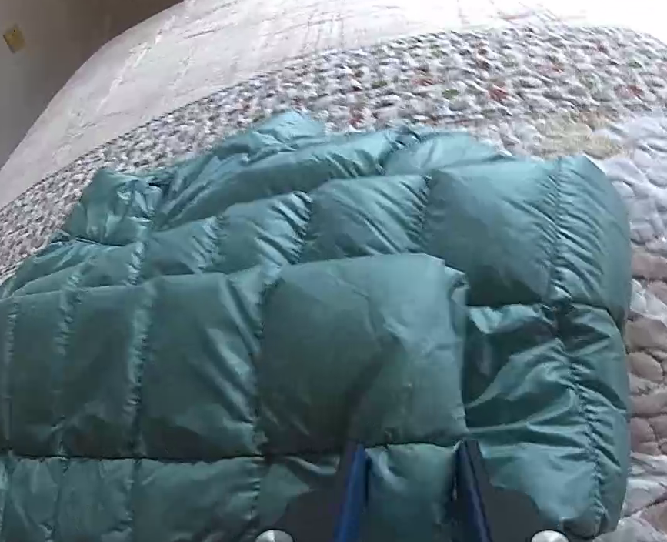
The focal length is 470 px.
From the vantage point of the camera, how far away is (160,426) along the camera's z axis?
17.4 cm

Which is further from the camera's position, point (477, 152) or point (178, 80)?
point (178, 80)

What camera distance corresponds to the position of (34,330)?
229 millimetres

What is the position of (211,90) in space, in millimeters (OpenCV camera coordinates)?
(-139, -200, 483)

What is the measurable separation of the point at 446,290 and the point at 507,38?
32.3cm

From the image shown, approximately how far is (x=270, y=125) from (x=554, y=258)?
8.79 inches

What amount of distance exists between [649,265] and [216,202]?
24.3cm

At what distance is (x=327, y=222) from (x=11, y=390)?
20.2 cm

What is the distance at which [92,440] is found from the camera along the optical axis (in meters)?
0.187

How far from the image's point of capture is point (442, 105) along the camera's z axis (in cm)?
32.4

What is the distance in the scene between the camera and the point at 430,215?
0.636 ft

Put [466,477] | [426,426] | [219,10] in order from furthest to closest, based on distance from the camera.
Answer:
[219,10] > [426,426] > [466,477]

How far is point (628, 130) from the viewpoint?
261mm

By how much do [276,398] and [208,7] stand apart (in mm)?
880

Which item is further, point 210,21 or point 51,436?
point 210,21

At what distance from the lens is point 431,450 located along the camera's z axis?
0.418 feet

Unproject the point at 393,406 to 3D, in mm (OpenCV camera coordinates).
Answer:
(18, 41, 139)

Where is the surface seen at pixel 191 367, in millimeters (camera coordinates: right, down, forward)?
(-56, 36, 176)

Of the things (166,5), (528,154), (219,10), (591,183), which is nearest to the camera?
(591,183)

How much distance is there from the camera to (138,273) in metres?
0.256

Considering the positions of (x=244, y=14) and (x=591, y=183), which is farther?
(x=244, y=14)

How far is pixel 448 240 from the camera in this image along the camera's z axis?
0.604ft
